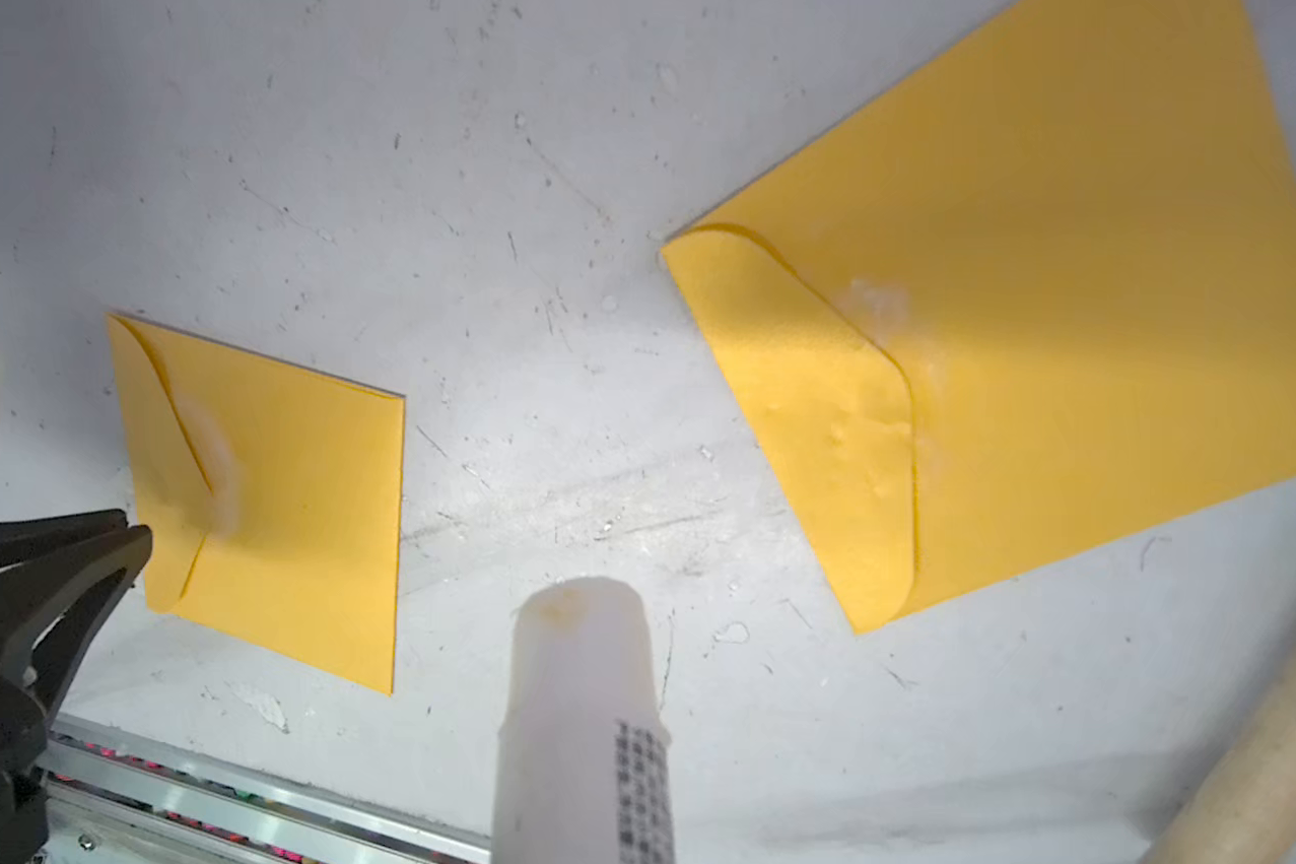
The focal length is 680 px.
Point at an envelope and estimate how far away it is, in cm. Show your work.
Pixel: (1010, 308)
Edge pixels: (930, 62), (1104, 542)
Apparent span = √((1104 − 930)² + (542 − 62)²) = 511 px
True span ≈ 10.9 cm
Depth = focal length × true span / apparent span = 680 × 10.9 / 511 = 14.5 cm
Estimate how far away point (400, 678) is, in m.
0.255
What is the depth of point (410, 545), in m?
0.228
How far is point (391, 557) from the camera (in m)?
0.232
